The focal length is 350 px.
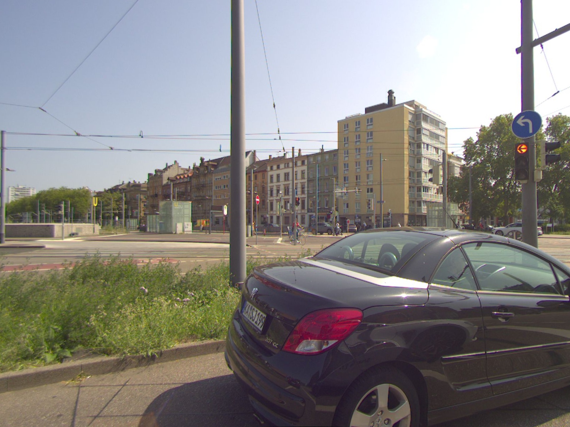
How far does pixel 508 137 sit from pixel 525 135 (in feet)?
1.12

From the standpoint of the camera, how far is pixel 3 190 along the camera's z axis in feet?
79.2

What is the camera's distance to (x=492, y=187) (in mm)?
62995

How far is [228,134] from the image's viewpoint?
6.08 metres

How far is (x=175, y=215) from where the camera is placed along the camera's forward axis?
156 feet

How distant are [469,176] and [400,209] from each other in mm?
13047

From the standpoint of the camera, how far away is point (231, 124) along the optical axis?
606cm

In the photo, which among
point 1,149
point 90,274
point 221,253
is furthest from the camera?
point 1,149

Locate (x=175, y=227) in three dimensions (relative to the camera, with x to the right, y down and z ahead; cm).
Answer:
(-1421, 178, 4676)

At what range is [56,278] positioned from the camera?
5.93 m

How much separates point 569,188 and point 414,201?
81.4ft

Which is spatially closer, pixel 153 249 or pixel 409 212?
pixel 153 249

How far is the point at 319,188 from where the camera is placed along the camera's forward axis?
78561 mm

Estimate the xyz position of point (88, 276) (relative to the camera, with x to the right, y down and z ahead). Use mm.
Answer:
(-3347, 1033, 6223)

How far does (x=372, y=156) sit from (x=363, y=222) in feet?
43.0

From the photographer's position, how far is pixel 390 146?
215ft

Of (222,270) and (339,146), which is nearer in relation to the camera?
(222,270)

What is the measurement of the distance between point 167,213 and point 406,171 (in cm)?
4259

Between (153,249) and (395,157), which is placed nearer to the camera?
(153,249)

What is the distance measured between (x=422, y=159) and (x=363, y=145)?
1180cm

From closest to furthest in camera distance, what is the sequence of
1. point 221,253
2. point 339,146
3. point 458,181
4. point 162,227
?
point 221,253 < point 162,227 < point 458,181 < point 339,146

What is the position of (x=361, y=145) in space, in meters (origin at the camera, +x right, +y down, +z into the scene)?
(15.57, -13.31, 70.29)

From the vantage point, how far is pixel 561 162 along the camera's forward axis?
61.9m
